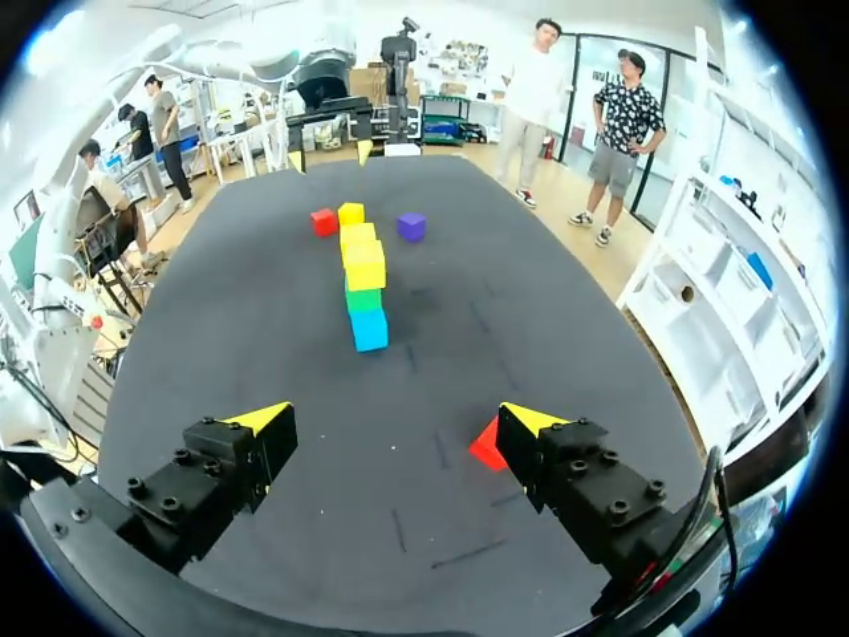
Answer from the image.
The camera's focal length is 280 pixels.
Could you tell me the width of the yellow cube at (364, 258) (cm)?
3.1 centimeters
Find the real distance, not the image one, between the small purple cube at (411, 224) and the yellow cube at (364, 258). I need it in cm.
17.8 centimeters
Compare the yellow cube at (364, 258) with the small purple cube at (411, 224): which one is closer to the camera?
the yellow cube
